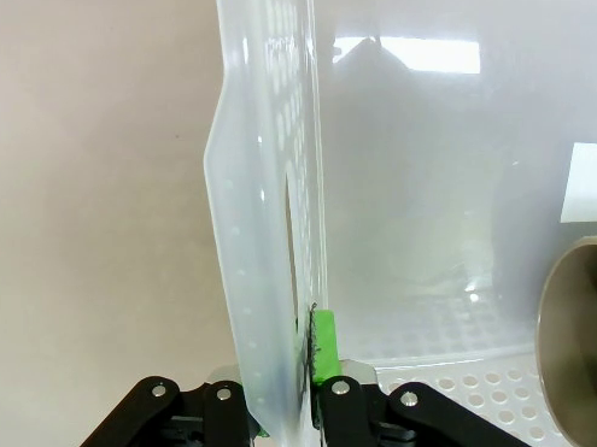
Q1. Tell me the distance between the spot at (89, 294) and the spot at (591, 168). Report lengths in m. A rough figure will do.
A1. 0.27m.

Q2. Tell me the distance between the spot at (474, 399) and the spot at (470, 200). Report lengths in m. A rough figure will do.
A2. 0.10m.

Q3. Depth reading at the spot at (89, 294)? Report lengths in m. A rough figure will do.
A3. 0.21m.

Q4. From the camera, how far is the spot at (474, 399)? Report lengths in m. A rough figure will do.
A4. 0.20m.

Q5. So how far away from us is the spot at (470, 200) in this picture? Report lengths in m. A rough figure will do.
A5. 0.19m.

